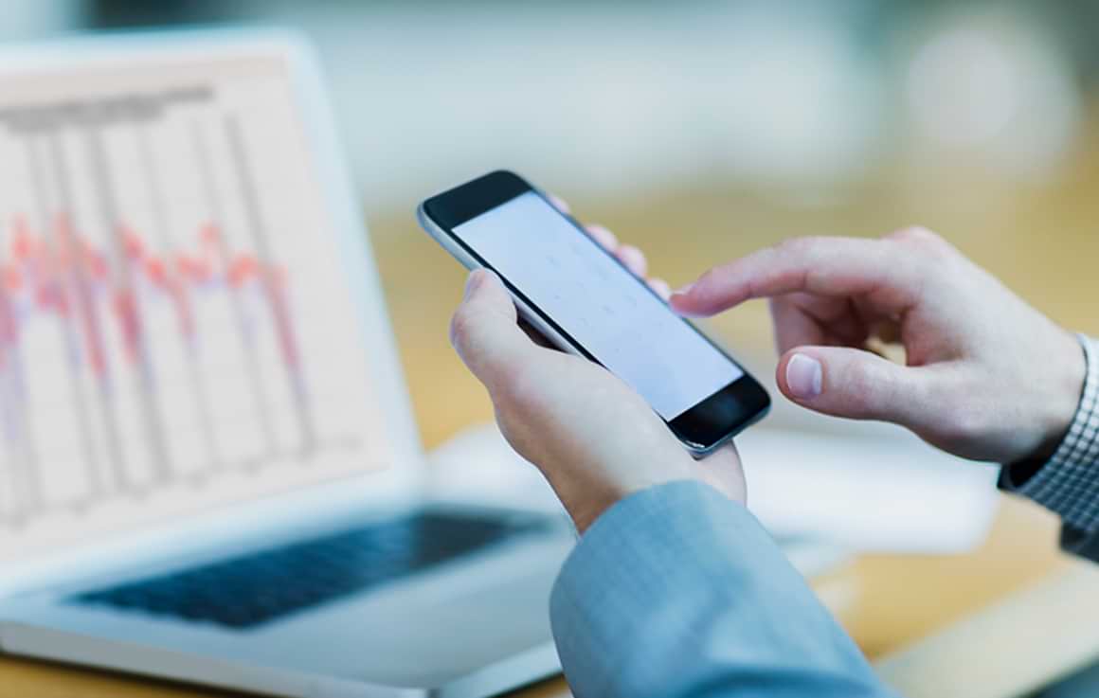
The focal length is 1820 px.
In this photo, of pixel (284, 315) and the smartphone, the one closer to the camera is the smartphone.
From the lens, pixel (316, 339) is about 75.4 cm away.
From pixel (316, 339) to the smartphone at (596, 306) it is 19.7 cm.
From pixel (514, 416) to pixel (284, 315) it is 25.8 cm.
